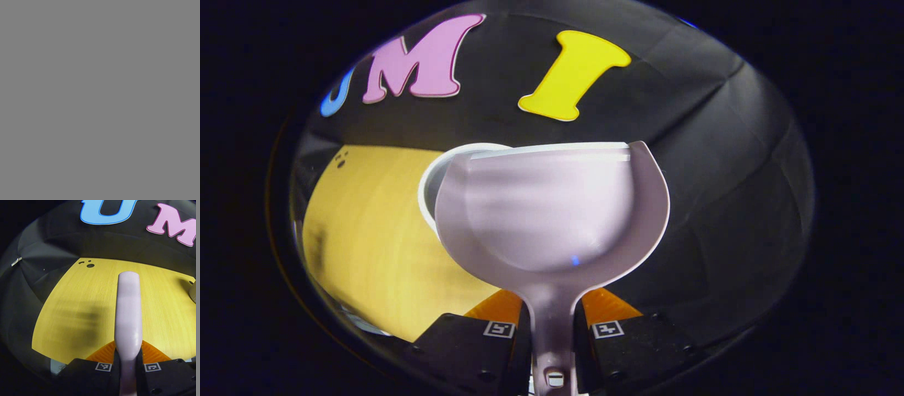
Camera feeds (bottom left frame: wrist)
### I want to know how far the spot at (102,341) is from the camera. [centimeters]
Around 28.2 centimeters.

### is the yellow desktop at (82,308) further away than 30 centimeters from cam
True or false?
True.

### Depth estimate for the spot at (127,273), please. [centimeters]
Around 13.5 centimeters.

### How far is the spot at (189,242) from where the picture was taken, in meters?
Around 0.263 meters.

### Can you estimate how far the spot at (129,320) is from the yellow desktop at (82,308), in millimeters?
Around 298 millimeters.

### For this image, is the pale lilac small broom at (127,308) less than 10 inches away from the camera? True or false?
True.

